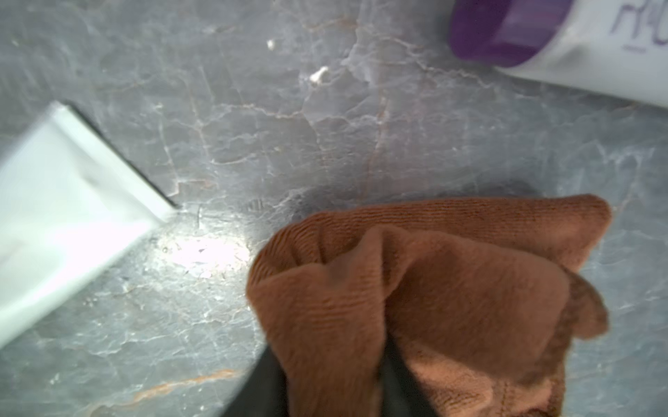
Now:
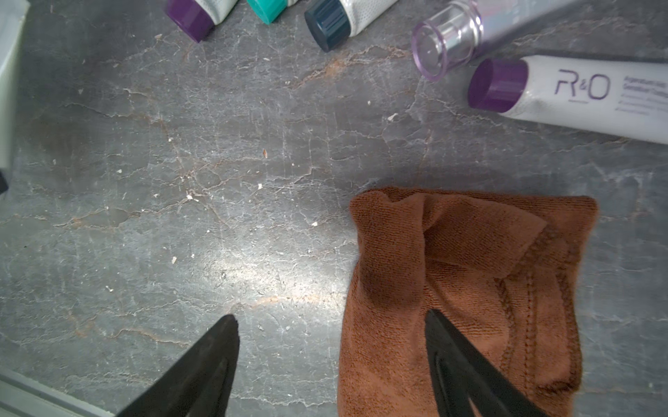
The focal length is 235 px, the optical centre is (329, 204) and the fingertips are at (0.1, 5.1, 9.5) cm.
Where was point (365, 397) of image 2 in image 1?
out of view
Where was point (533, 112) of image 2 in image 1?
[562, 66]
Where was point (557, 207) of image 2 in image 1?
[562, 219]
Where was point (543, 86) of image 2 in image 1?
[598, 16]
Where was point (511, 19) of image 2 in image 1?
out of view
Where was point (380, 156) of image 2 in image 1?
[304, 151]
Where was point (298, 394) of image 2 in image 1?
out of view
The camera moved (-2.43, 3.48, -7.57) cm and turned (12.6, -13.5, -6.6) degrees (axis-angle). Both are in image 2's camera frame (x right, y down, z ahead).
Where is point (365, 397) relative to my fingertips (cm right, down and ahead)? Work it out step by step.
Same point in image 1: out of view, so can't triangulate
Depth by eye ≈ 15.6 cm
Right of the camera ≈ 2.4 cm
Down from the camera ≈ 12.1 cm
Offset = (right, down, depth) - fingertips = (2.4, 12.1, 15.6) - (0.1, 5.1, 9.5) = (2.3, 7.0, 6.1) cm
Would the fingertips close on that exact spot? no
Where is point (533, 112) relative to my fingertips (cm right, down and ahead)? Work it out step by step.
Same point in image 1: (562, 66)
Lens distortion: small
Corrected for the turn = (562, 66) rotated by (-12.6, 13.5, 6.6) degrees = (687, 132)
Shift in x = 687 - 533 = 154 px
Pixels from centre = 687 - 329 = 358 px
Depth = (focal length × move right - pixels from centre × move ahead) / shift = (235 × (-2.43) - 358 × (-7.57)) / 154 = (-571.05 - (-2710.06)) / 154 = 2139.01 / 154 = 13.9 cm
Right of the camera ≈ 12.2 cm
Down from the camera ≈ -5.1 cm
Offset = (right, down, depth) - fingertips = (12.2, -5.1, 13.9) - (0.1, 5.1, 9.5) = (12.1, -10.2, 4.4) cm
Would the fingertips close on that exact spot? no
